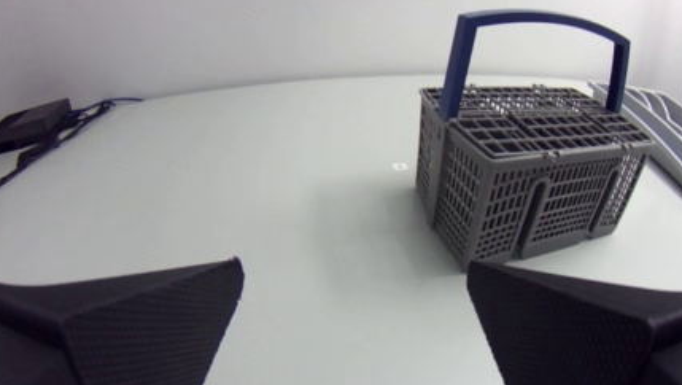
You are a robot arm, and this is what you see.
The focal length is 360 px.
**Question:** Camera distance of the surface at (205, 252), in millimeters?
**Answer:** 336

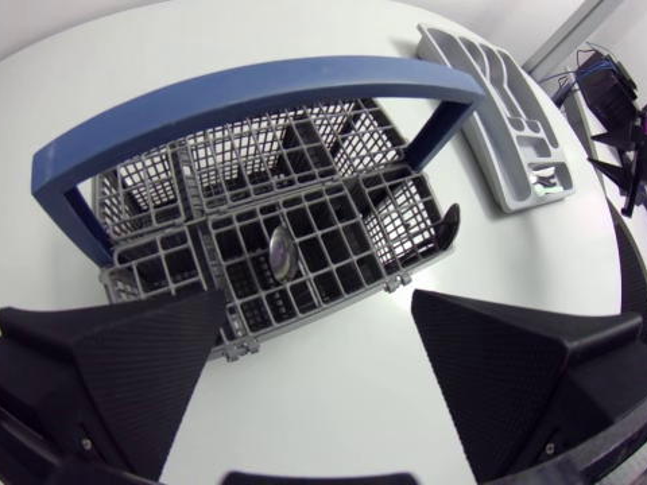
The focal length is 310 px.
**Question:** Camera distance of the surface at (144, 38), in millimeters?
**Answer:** 322

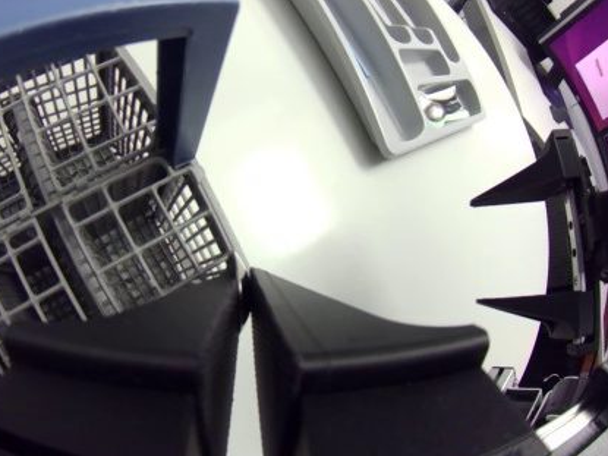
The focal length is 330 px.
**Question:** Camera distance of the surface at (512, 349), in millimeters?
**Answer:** 440

